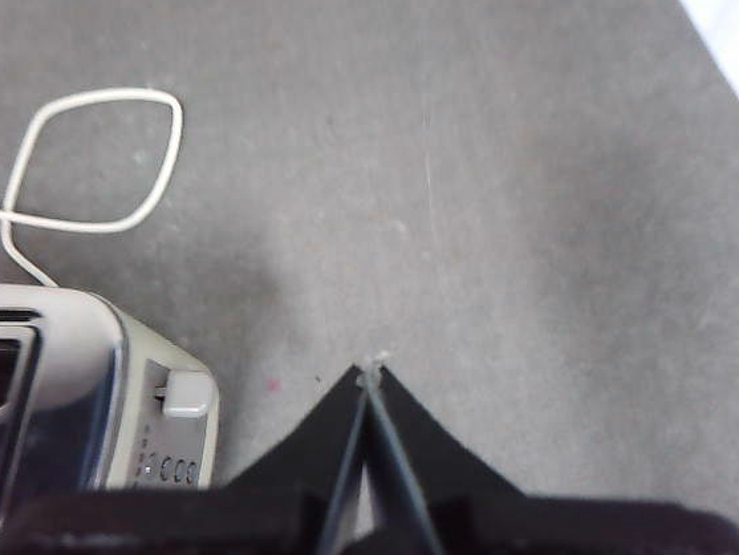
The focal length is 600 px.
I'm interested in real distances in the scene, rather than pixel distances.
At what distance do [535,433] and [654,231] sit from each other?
199 mm

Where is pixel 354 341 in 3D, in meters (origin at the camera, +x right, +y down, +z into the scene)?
(-0.012, 0.053, 0.494)

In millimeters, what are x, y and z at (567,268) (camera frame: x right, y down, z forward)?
(165, -7, 498)

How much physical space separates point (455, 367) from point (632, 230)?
0.19 meters

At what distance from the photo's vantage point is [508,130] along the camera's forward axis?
0.55 metres

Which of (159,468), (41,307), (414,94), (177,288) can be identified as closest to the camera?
(41,307)

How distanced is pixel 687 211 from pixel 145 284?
1.544 ft

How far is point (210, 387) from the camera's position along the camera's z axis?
0.36 metres

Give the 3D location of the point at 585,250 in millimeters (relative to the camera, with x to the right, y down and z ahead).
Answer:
(182, -23, 502)

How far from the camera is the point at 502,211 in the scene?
1.707ft

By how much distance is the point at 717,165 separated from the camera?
517mm

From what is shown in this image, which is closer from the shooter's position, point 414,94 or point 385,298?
point 385,298

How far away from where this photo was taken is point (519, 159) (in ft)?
1.76

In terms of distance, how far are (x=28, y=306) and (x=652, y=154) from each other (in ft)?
1.62

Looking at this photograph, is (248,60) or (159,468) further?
(248,60)

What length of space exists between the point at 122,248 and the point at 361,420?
19.21 inches

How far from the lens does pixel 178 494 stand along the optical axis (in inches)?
2.30

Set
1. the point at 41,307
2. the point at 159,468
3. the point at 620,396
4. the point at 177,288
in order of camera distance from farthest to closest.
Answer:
the point at 177,288 > the point at 620,396 > the point at 159,468 > the point at 41,307

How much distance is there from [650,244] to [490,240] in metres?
0.13

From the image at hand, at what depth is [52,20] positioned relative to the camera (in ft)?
2.12

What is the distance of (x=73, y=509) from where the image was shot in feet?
0.18

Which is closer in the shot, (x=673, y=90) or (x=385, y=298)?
(x=385, y=298)

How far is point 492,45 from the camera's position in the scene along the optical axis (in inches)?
22.85
